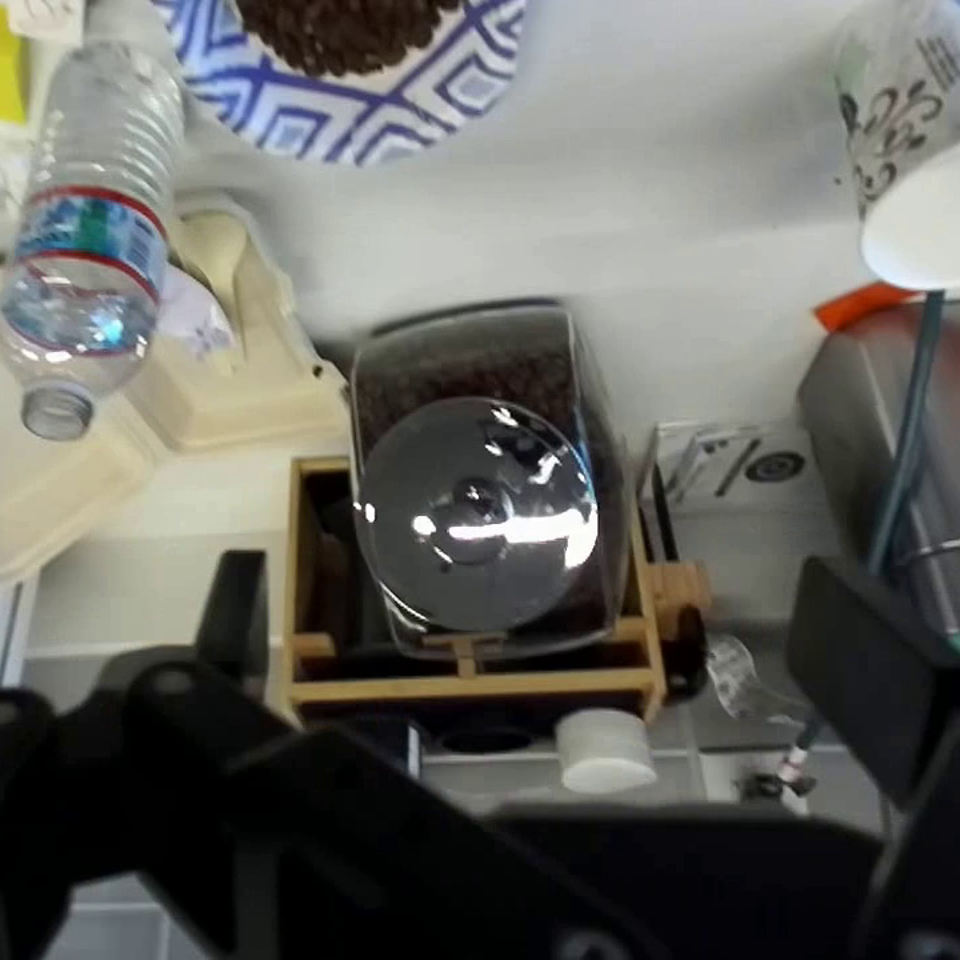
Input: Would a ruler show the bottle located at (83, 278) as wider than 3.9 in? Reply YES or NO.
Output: NO
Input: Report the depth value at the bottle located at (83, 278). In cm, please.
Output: 37.4
